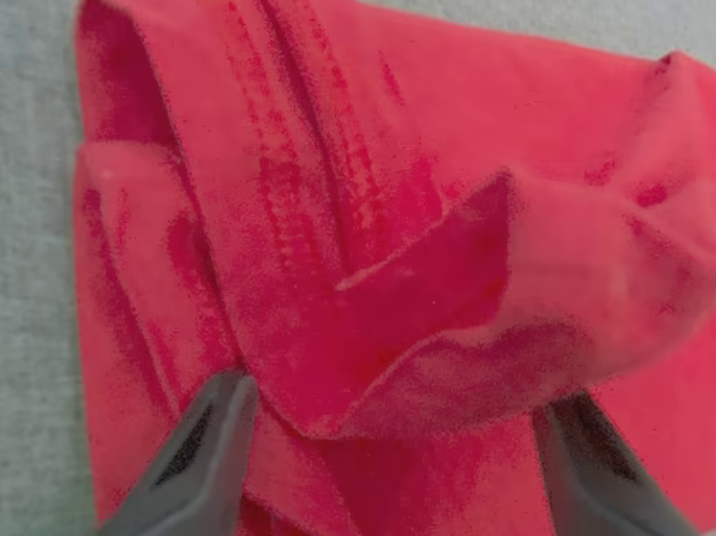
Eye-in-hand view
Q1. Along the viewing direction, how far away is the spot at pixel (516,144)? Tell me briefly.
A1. It's 14.4 cm away.

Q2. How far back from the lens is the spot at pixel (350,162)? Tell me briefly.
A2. About 10.9 cm.

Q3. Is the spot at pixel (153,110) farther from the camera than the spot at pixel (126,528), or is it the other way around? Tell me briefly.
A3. My answer is the spot at pixel (153,110).

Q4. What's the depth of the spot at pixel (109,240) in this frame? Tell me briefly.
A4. About 9.8 cm from the camera.

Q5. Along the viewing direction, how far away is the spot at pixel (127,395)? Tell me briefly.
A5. Estimated at 9.6 cm.

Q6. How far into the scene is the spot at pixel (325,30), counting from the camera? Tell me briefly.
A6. It's roughly 11.4 cm from the lens.

